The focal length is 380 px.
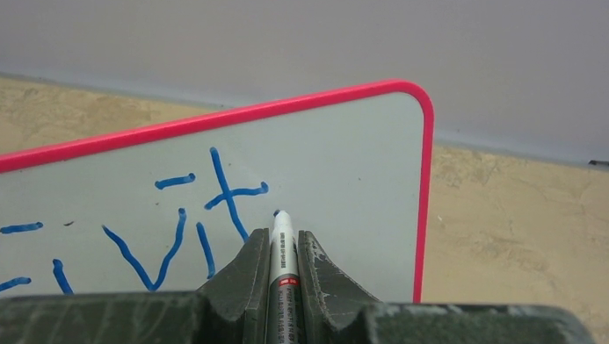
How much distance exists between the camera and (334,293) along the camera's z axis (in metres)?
0.08

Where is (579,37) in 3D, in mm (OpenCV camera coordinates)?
(341, -167, 482)

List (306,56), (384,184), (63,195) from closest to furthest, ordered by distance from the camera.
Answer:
(63,195)
(384,184)
(306,56)

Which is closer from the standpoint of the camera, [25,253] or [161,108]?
[25,253]

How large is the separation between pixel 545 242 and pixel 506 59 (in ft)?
0.79

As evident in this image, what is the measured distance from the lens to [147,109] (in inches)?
23.76

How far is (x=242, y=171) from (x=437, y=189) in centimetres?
40.0

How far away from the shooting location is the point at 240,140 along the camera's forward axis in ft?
0.58

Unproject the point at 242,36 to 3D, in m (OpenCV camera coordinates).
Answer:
(-0.090, -0.197, 0.551)

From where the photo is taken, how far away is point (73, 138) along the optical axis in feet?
1.79

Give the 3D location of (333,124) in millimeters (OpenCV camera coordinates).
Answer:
(14, -24, 189)

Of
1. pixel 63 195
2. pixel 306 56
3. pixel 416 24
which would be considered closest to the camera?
pixel 63 195

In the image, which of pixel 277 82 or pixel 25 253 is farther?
pixel 277 82

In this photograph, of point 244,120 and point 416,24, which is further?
point 416,24

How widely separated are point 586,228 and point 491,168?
13.4cm

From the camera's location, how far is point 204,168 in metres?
0.17

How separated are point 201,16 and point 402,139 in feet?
1.44

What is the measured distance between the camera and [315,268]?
100 mm

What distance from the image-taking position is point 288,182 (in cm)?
19.2

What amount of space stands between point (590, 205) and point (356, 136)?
0.48 meters

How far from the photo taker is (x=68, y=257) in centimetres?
16.7

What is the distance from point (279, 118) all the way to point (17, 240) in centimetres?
12.5

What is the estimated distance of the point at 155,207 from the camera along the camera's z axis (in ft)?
0.57
